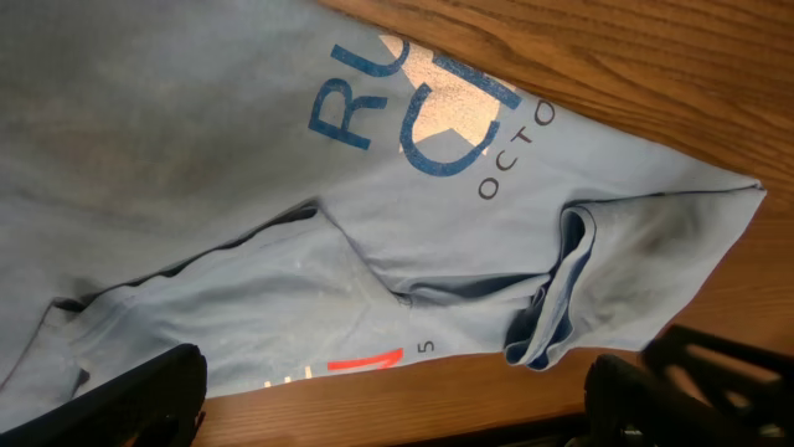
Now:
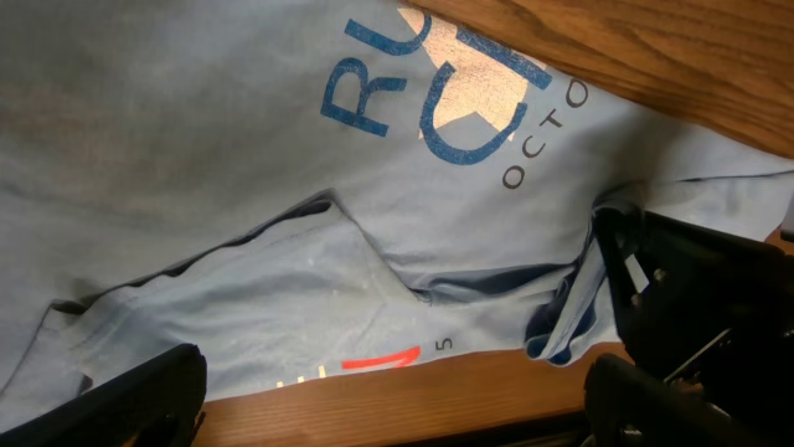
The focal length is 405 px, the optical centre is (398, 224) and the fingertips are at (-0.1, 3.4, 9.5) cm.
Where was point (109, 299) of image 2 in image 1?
[108, 298]
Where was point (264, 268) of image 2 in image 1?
[254, 271]
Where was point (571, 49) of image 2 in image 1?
[538, 72]
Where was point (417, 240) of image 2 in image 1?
[398, 246]
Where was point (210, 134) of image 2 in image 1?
[206, 145]
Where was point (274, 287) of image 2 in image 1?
[263, 288]
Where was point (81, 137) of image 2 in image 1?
[88, 146]
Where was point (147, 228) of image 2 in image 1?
[145, 231]
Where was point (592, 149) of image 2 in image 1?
[560, 163]
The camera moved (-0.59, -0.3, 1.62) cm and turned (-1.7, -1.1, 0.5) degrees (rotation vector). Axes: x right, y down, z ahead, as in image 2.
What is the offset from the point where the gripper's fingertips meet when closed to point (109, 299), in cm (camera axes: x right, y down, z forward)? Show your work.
Same point in image 1: (108, 298)
Lens distortion: small, but there's too little parallax to triangulate reliably
Depth by eye ≈ 19.7 cm
Right of the camera ≈ -14.2 cm
Down from the camera ≈ 3.7 cm
Offset = (right, down, depth) − fingertips = (-14.2, 3.7, 19.7) − (-0.1, 3.4, 9.5) = (-14.1, 0.3, 10.2) cm
Would the fingertips close on that exact spot? no
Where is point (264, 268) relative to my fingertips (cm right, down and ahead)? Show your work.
Same point in image 1: (254, 271)
Lens distortion: small
Corrected for the turn = (254, 271) rotated by (1.7, 1.1, -0.5) degrees = (263, 260)
Parallax in y = 260 − 268 = -8 px, too small to triangulate
Depth by eye ≈ 21.5 cm
Right of the camera = (x − centre x) × depth ÷ focal length = (264 − 398) × 21.5 ÷ 405 = -7.1 cm
Down from the camera = (y − centre y) × depth ÷ focal length = (268 − 224) × 21.5 ÷ 405 = 2.3 cm
Offset = (right, down, depth) − fingertips = (-7.1, 2.3, 21.5) − (-0.1, 3.4, 9.5) = (-7.0, -1.1, 12.0) cm
Would the fingertips close on that exact spot? no
